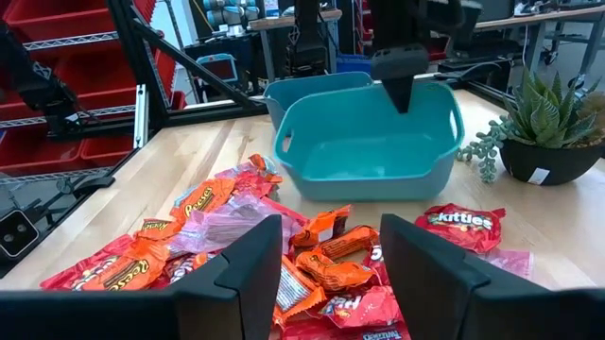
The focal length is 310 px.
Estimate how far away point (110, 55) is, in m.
1.708
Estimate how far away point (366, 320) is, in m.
0.216
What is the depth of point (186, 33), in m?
2.990
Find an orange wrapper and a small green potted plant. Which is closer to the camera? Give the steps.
Orange wrapper: pixel (343, 275), depth: about 24.4 cm
Small green potted plant: pixel (546, 137), depth: about 31.2 cm
Comparison: 24.4 < 31.2
Closer: orange wrapper
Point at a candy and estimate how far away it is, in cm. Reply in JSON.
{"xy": [469, 227], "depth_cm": 28.0}
